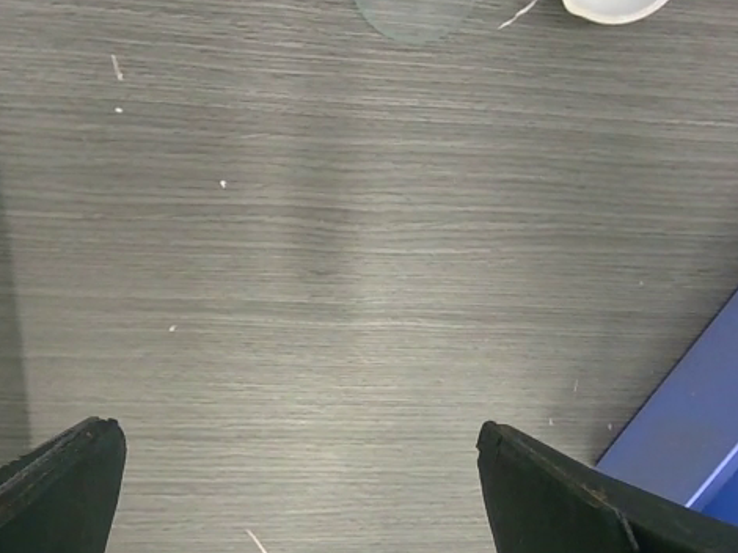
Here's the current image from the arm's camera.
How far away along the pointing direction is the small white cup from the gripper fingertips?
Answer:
It's 0.212 m.
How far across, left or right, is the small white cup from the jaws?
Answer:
Maybe 0.139 m right.
